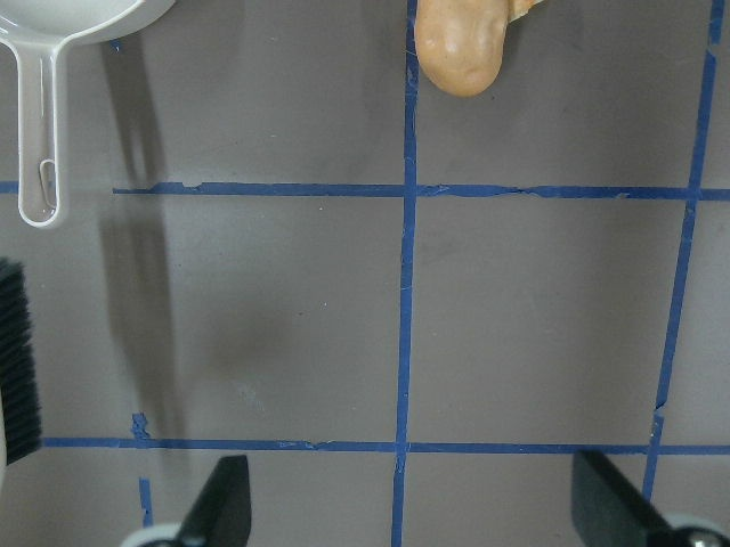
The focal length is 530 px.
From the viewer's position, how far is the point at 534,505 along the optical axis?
50.9 centimetres

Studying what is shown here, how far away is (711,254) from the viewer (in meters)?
0.450

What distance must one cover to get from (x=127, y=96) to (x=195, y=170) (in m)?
0.078

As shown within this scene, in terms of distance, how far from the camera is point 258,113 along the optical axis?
42.6cm

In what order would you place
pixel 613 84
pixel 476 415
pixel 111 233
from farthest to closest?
pixel 476 415 > pixel 111 233 > pixel 613 84

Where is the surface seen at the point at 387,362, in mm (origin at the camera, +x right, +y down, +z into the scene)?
(19, 79, 476)

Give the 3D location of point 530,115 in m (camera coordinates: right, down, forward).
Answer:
(0.132, -0.128, 0.425)

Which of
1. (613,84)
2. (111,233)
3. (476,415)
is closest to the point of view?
(613,84)

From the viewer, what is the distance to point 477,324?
467 mm

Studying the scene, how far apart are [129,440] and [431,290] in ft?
1.036

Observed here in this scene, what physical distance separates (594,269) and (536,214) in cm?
7.1

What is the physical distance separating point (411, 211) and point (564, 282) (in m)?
0.146

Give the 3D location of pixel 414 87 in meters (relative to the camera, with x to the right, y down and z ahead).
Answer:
(0.039, -0.150, 0.420)

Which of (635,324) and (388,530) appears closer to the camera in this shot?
(635,324)

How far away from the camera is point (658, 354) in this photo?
18.59 inches

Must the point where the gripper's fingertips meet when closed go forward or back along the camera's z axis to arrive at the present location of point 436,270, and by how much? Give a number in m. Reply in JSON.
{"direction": "forward", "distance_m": 0.295}

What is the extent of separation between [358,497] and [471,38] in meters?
0.412

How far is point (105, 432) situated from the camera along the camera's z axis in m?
0.495

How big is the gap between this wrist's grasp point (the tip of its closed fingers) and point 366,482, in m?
0.372

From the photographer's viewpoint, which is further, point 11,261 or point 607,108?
point 11,261

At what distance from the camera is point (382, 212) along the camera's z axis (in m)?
0.444

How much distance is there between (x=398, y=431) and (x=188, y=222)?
10.44 inches

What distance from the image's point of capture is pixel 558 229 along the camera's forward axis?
446 millimetres

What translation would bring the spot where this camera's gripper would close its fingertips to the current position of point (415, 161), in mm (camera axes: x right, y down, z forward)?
(29, -151, 274)

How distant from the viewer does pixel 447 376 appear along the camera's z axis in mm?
479

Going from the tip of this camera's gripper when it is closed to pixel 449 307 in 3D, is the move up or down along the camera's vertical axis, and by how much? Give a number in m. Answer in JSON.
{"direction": "up", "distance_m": 0.030}

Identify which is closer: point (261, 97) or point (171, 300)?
point (261, 97)
